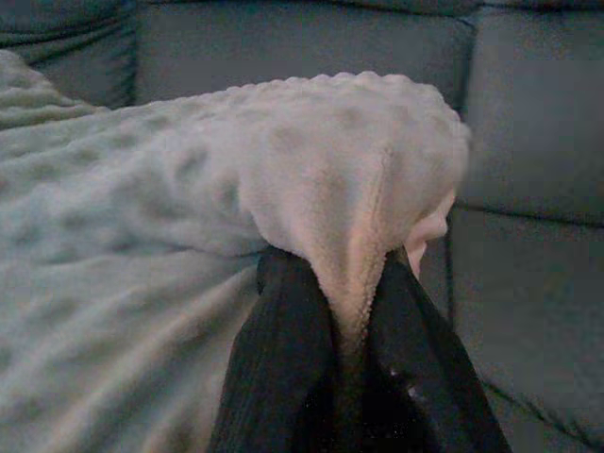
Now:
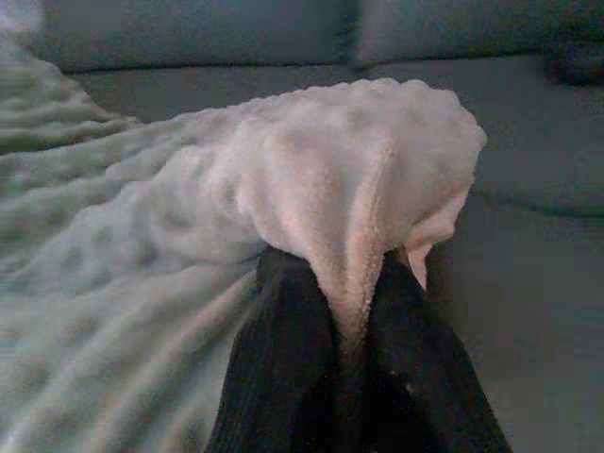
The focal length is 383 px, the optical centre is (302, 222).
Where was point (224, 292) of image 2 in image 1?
moved
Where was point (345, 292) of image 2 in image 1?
moved
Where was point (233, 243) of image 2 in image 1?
moved
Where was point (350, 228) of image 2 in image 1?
moved
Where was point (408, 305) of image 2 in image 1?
on the gripper
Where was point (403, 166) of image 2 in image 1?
moved
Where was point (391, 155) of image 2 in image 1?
moved
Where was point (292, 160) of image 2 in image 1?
moved
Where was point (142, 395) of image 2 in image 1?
moved
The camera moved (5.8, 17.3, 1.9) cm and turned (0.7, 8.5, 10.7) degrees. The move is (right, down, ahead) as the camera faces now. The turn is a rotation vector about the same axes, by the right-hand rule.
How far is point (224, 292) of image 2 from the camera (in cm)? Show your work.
Same point in image 1: it moved, so can't triangulate
Depth by eye ≈ 10.1 cm
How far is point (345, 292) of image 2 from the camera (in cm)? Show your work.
Same point in image 1: it moved, so can't triangulate
Depth by eye ≈ 6.8 cm
